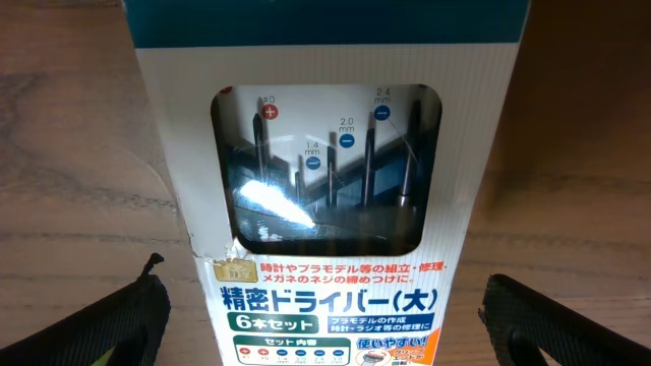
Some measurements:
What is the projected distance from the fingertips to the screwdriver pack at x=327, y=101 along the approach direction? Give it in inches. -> 0.4
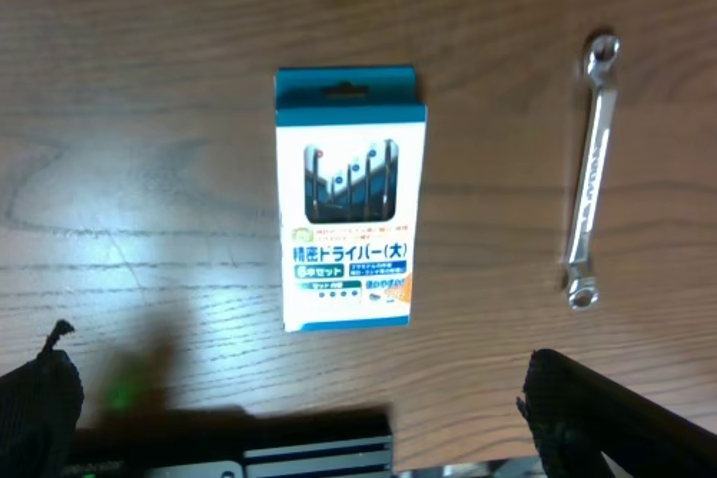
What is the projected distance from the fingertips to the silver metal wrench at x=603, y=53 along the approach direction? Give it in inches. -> 7.5
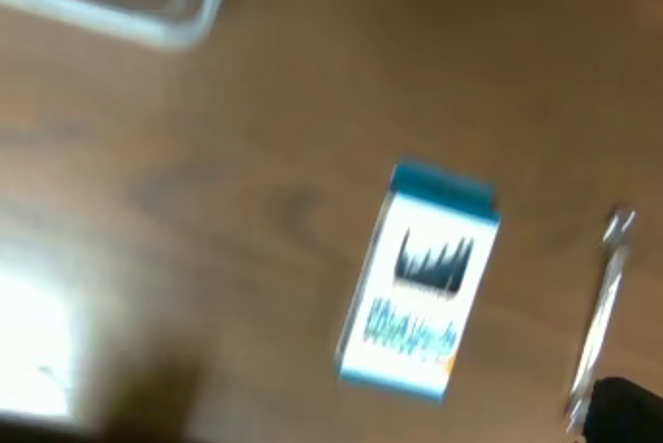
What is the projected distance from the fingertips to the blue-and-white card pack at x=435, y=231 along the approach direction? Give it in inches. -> 11.7
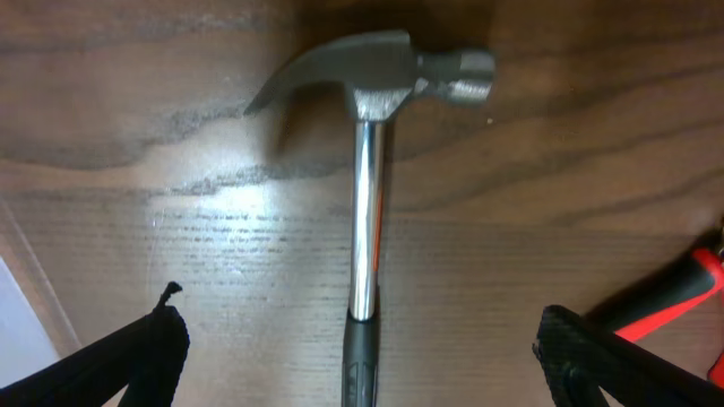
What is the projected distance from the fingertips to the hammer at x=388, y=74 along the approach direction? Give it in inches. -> 1.1
